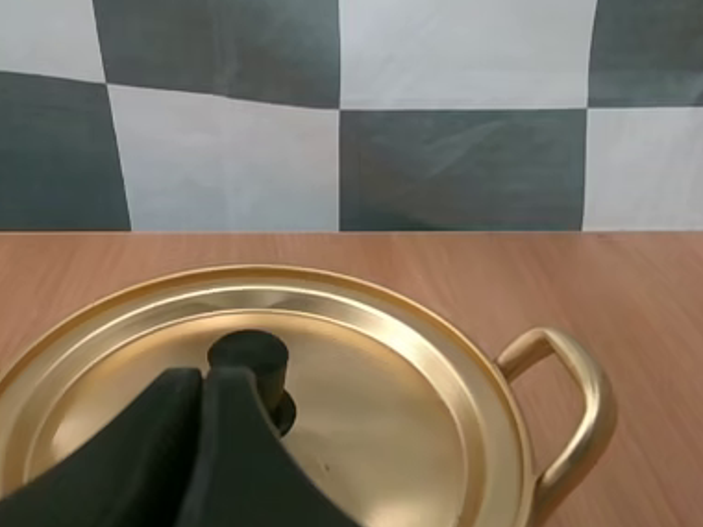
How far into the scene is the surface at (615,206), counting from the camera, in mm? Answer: Around 475 mm.
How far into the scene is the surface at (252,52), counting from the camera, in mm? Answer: Around 428 mm.
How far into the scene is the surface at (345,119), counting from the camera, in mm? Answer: Around 444 mm.
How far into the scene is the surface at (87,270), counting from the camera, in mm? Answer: Around 419 mm.
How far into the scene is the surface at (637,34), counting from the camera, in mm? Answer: Around 441 mm.
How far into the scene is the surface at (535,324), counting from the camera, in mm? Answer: Around 389 mm.
